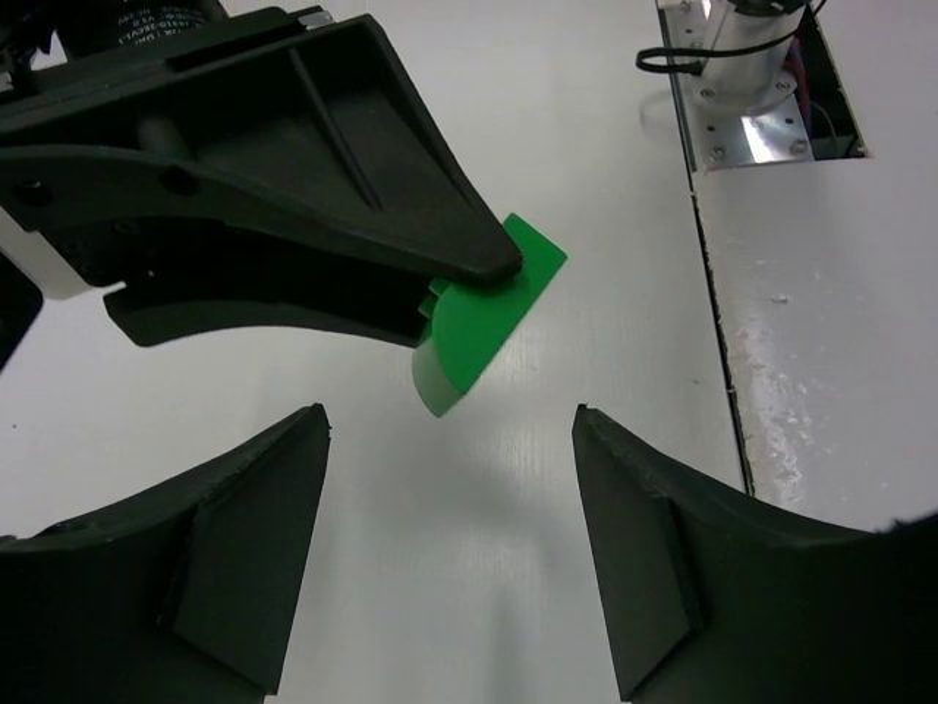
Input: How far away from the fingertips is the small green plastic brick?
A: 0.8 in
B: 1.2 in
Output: B
